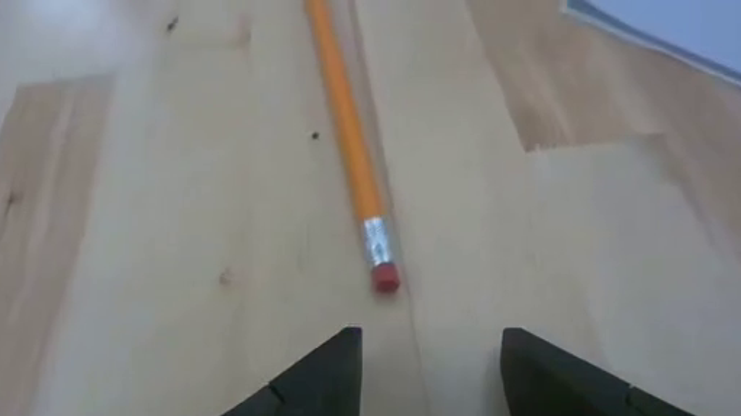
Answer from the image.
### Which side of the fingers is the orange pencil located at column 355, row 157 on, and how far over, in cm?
2.0 cm left

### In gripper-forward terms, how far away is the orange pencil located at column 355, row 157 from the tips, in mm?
50 mm

